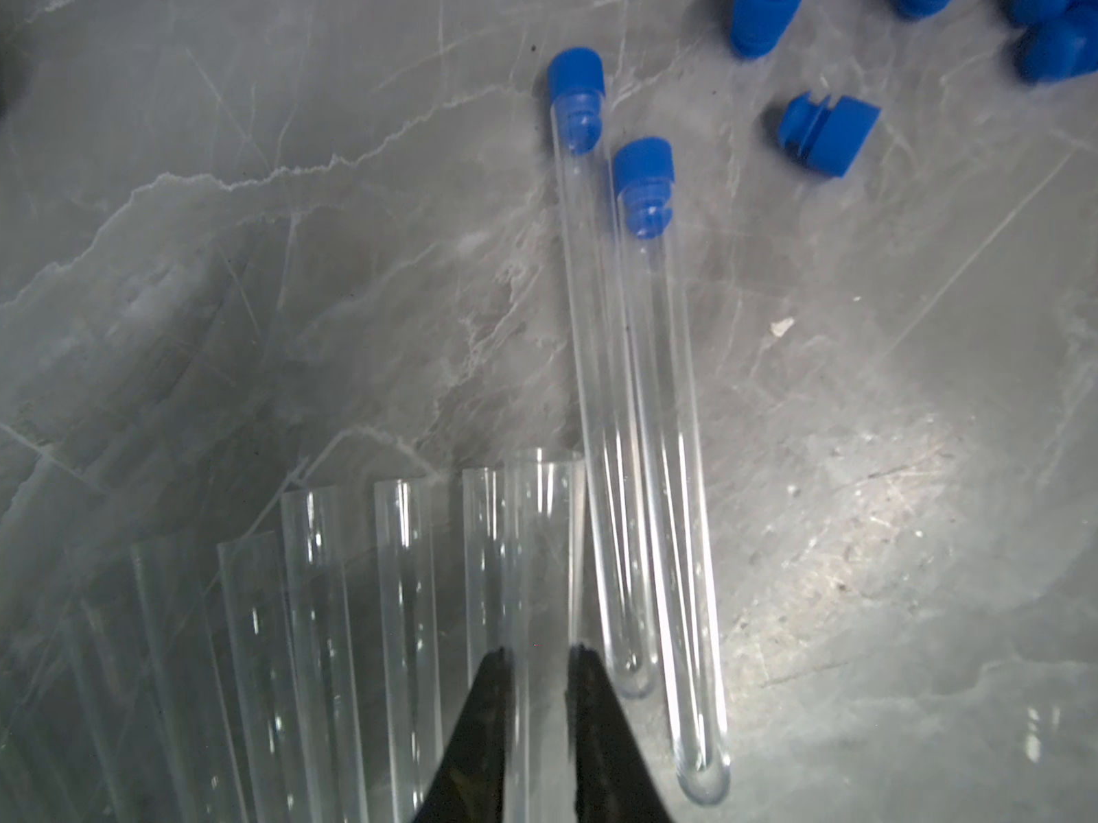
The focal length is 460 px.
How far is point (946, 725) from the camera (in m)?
0.117
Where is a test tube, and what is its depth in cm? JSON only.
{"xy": [642, 164], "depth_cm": 11.8}
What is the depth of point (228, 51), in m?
0.152
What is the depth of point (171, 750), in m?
0.148
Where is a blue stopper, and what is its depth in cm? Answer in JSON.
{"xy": [821, 132], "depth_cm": 11.3}
